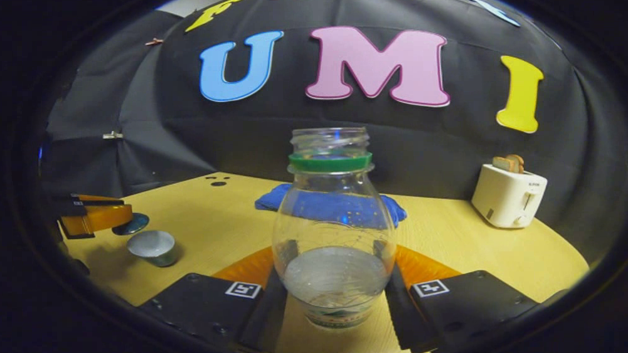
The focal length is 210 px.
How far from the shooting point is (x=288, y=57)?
0.486m

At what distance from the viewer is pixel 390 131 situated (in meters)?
0.504

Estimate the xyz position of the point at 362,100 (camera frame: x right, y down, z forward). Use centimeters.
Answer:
(12.6, -23.2, 49.0)

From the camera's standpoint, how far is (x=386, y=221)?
9.0 centimetres

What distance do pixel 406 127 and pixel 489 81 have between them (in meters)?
0.320

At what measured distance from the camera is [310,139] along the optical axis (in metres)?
0.083

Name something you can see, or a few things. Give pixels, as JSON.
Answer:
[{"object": "water bottle", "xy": [333, 222]}, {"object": "toaster", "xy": [507, 194]}, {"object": "table", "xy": [496, 260]}, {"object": "towel", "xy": [396, 210]}, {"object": "open teacup", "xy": [152, 247]}, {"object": "teacup lid", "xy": [132, 224]}]

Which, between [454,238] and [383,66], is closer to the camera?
[454,238]

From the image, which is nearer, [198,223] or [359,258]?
[359,258]

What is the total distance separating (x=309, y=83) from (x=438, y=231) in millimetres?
538

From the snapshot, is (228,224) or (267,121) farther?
(267,121)

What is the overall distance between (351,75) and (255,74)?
0.929 feet

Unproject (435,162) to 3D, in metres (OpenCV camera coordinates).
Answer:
(0.345, -0.043, 0.495)

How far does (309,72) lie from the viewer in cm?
49.8

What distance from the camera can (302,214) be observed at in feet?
0.284

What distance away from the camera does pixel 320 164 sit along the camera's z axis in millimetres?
80

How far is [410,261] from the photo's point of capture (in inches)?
3.96

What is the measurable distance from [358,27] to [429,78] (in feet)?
0.838
